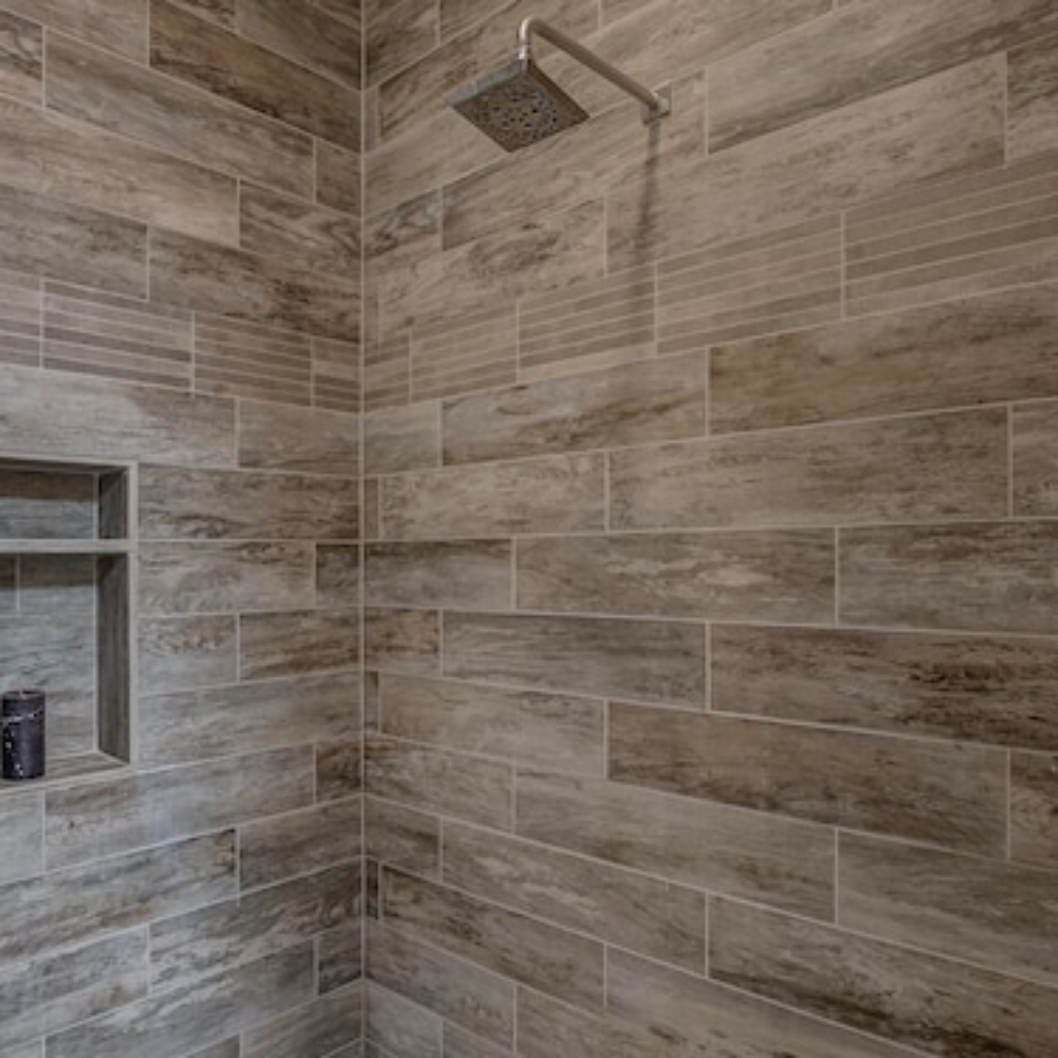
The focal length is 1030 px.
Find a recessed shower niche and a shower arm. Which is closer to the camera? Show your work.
Recessed shower niche: at (32, 610), depth ≈ 150.5 cm
Shower arm: at (593, 66), depth ≈ 128.7 cm
Compare the depths: 128.7 < 150.5
Closer: shower arm
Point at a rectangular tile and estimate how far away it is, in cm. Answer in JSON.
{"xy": [971, 689], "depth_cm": 110.7}
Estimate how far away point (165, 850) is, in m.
1.532
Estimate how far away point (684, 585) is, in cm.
133.5
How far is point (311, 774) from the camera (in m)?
1.722
